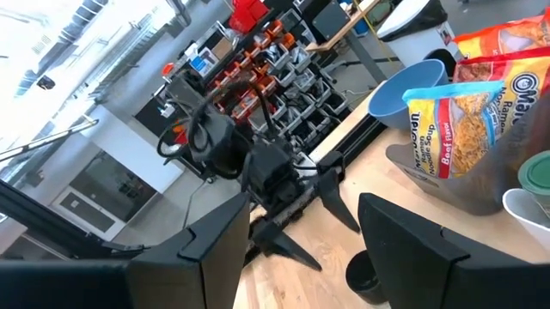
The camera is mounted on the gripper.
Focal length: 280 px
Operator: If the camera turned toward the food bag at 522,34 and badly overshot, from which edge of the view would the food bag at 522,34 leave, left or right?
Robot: left
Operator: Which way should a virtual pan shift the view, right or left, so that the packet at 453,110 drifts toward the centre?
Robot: right
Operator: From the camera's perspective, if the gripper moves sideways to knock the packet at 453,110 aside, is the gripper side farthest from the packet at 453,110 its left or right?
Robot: left
